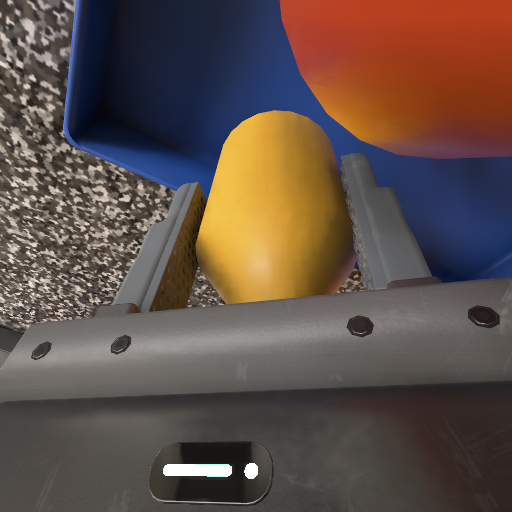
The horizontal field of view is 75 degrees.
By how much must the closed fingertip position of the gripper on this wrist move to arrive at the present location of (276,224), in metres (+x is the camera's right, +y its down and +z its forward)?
(0.000, 0.021, -0.044)

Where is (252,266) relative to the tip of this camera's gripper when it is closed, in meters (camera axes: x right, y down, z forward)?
(-0.008, 0.034, -0.045)

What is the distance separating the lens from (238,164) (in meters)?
0.131

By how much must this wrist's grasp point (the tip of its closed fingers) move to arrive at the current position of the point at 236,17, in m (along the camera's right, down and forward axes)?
(-0.018, -0.102, 0.034)

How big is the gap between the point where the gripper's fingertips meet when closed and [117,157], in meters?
0.109

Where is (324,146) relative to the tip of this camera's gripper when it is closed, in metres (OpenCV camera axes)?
(0.024, -0.018, -0.002)

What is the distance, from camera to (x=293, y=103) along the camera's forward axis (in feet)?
0.707

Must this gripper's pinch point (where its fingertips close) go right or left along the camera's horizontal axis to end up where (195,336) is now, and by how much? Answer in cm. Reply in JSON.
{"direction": "left", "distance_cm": 2.0}

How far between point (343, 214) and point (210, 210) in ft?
0.157

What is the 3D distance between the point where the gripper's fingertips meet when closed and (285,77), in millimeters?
97

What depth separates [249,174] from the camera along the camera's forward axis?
0.396ft

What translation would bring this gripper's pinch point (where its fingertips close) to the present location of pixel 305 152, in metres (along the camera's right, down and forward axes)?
(0.013, -0.011, -0.018)

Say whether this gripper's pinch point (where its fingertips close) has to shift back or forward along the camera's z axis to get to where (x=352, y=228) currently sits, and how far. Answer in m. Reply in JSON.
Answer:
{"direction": "back", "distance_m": 0.032}

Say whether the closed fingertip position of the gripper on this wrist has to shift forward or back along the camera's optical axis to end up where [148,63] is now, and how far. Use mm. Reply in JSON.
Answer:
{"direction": "forward", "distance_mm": 52}

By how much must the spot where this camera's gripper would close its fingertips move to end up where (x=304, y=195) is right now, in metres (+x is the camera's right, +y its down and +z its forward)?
(0.009, 0.011, -0.041)

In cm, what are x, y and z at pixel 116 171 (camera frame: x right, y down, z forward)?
(-11.1, -6.7, 26.2)

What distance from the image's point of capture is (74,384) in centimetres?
6.7

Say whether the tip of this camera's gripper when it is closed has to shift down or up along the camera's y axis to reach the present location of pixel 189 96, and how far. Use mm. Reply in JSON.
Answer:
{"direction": "up", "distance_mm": 73}

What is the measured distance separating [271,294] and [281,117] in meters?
0.094

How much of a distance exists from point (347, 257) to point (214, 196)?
55 millimetres
